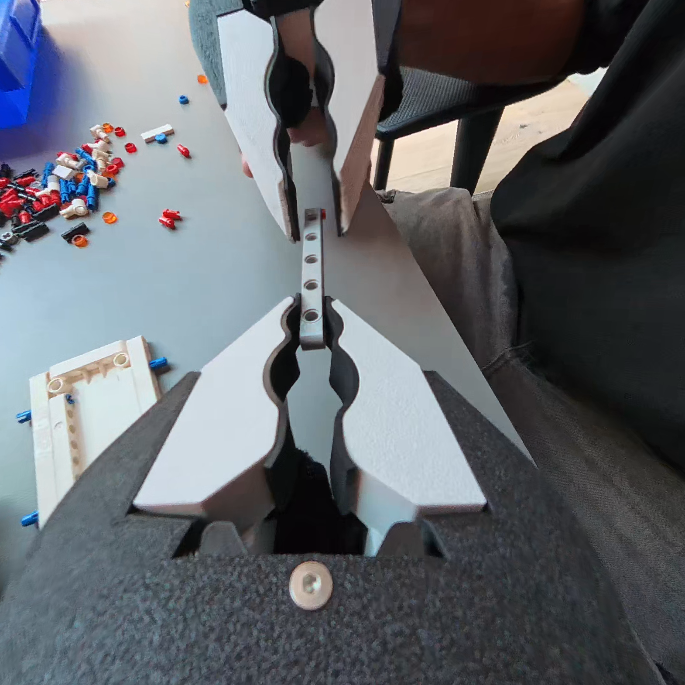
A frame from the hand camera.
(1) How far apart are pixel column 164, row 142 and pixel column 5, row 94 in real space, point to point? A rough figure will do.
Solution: 0.12 m
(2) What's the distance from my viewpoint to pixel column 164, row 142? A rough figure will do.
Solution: 0.26 m
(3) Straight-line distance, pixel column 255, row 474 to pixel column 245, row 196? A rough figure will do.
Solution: 0.22 m
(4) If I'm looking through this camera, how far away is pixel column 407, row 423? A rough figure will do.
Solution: 0.08 m
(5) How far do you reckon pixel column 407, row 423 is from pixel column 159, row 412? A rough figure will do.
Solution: 0.06 m
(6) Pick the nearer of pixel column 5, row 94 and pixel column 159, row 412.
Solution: pixel column 159, row 412
